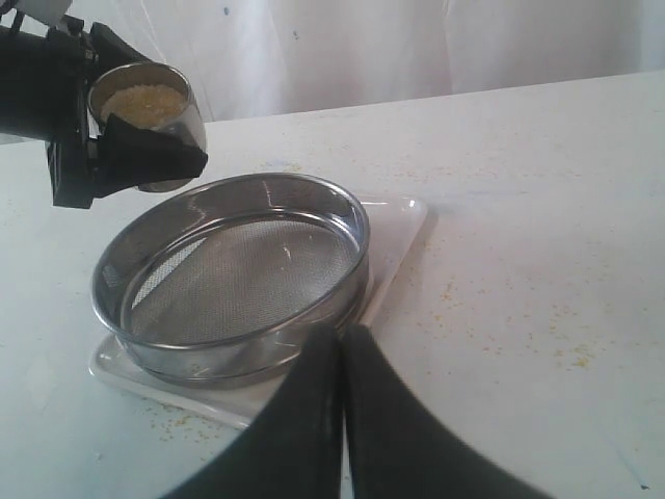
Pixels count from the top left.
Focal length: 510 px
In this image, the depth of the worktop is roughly 39 centimeters.
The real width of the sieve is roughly 20 centimeters.
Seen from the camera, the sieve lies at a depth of 30 centimeters.
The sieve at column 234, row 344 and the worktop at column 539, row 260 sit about 23 centimeters from each other.
